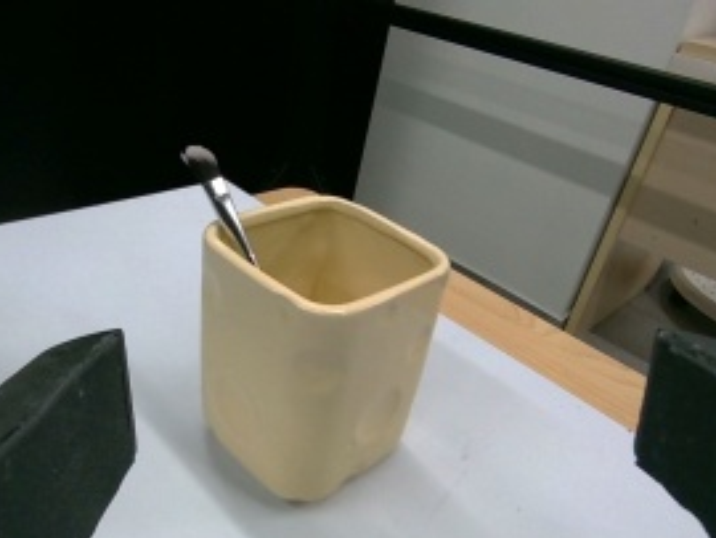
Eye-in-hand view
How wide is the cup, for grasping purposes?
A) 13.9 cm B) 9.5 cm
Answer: B
